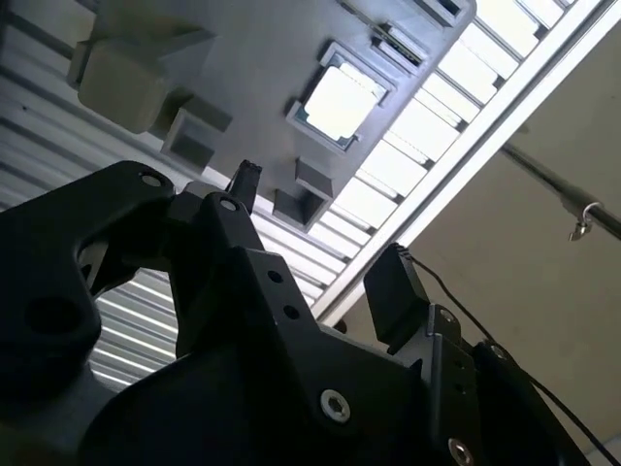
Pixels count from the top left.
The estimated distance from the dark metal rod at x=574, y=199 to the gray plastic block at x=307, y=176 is 36.8 cm.
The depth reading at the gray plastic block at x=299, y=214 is 31.8 cm.
